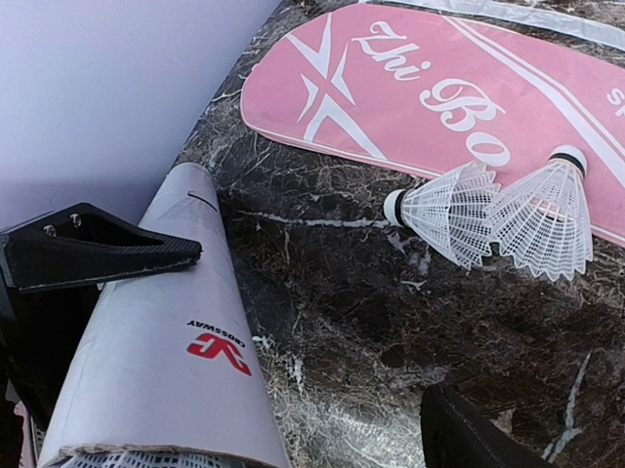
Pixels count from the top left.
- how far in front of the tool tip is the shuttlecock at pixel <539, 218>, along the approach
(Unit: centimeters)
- Roughly 9.4cm ahead of the tips.
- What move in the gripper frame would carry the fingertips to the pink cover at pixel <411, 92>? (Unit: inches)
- Move the gripper 3.8in right, 3.4in up and 9.5in forward.
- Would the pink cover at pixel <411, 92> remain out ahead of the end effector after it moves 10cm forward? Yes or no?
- yes
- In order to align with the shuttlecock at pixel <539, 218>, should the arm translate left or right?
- From what I can see, right.
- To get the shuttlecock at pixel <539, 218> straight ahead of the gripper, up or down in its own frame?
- The gripper should go up.
